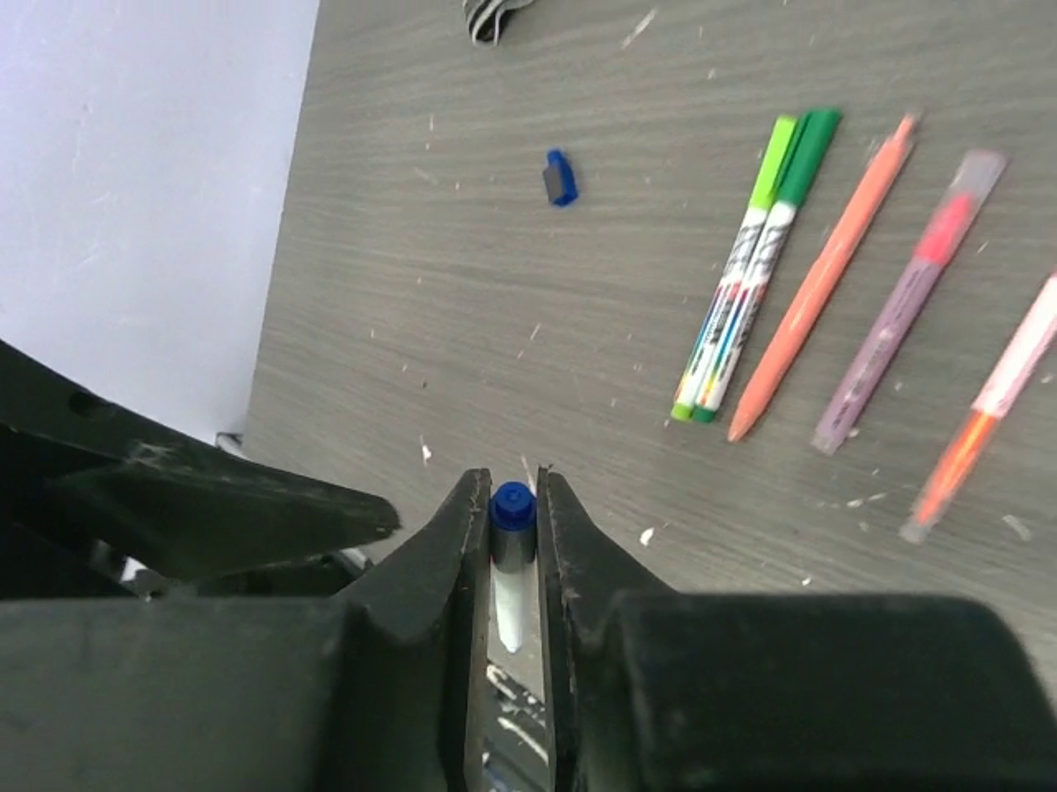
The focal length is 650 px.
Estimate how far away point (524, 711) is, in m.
0.373
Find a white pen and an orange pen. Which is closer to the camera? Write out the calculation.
White pen: at (512, 510), depth ≈ 13.4 cm
Orange pen: at (889, 157), depth ≈ 24.6 cm
Depths: 13.4 < 24.6
Closer: white pen
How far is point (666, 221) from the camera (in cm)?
32.7
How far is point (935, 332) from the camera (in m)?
0.238
